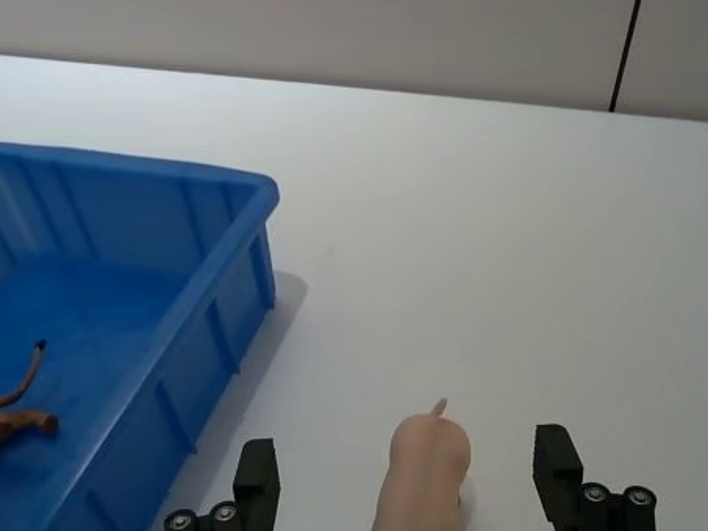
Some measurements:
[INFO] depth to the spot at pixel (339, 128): 477 millimetres.
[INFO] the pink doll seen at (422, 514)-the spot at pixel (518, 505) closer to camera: The pink doll seen at (422, 514).
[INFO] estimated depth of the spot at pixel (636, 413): 277 millimetres.
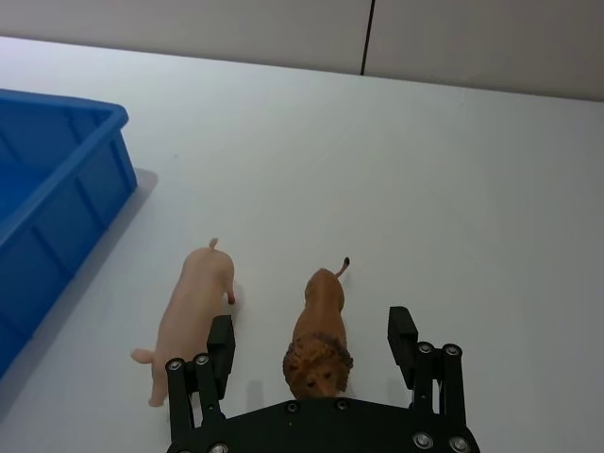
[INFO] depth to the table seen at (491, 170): 366 millimetres.
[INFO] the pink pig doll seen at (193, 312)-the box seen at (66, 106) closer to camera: The pink pig doll.
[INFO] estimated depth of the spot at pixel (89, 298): 254 millimetres.
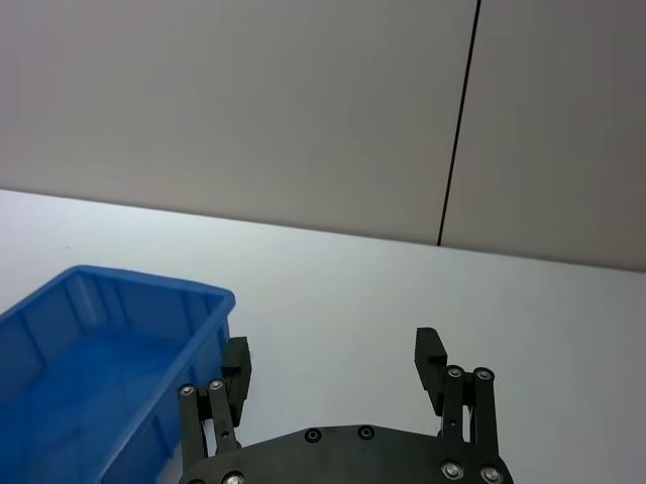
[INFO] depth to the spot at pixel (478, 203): 518 millimetres.
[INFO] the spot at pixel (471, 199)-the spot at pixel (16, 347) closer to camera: The spot at pixel (16, 347).
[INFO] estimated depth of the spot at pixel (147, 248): 543 millimetres.
